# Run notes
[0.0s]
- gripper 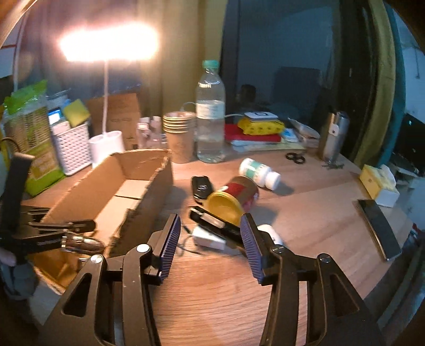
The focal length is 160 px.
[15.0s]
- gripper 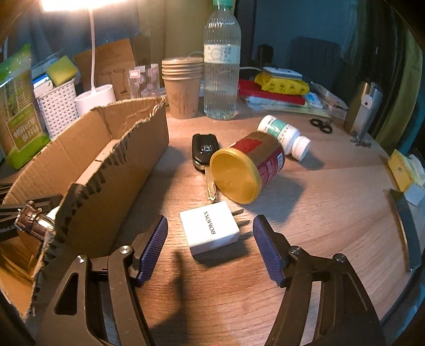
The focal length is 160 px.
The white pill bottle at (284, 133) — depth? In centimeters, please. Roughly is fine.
20

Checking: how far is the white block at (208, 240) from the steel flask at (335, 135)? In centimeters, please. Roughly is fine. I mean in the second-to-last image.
42

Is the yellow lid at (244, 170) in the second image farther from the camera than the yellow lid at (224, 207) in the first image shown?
Nope.

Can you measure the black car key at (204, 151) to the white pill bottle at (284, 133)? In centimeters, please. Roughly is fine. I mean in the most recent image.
11

